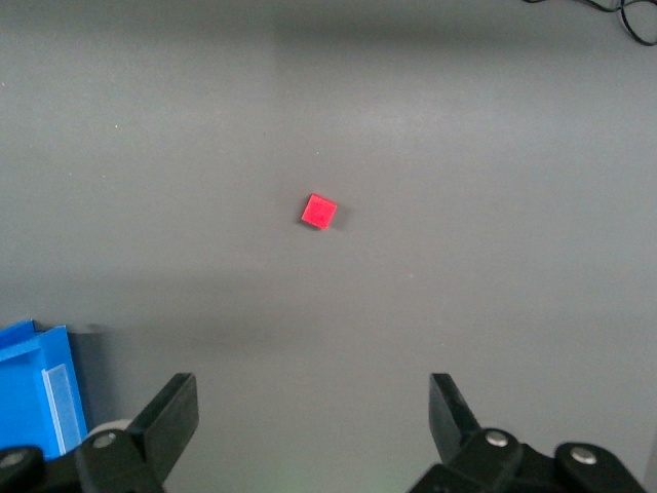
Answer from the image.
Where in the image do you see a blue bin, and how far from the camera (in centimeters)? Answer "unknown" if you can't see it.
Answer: (x=26, y=395), 57.1 centimeters
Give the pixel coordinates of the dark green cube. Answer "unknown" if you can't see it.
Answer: unknown
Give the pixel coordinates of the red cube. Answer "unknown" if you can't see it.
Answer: (x=319, y=212)
